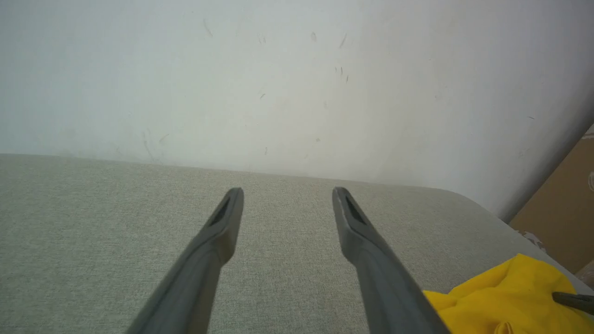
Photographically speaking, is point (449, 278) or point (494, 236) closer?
point (449, 278)

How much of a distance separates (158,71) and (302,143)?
0.342 metres

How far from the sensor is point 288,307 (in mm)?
210

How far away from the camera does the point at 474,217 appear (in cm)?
48.4

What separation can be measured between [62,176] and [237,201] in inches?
15.04

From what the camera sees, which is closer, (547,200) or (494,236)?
(494,236)

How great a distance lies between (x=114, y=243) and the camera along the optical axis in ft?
0.757

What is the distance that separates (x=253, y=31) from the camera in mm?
442

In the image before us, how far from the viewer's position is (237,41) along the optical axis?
1.463 ft

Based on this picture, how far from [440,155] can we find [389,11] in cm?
44.1

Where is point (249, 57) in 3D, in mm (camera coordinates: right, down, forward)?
(-90, -208, 464)

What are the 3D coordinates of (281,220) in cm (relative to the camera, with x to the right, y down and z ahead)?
(-1.8, 8.2, 31.8)

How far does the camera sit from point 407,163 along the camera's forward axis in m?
0.683

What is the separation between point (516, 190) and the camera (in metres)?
0.851

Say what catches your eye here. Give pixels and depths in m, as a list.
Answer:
- garment (501, 297): 0.205 m
- wall (278, 83): 0.499 m

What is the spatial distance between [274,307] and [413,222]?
0.289 metres

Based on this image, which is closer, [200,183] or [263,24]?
[200,183]

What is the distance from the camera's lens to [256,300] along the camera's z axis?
0.686ft
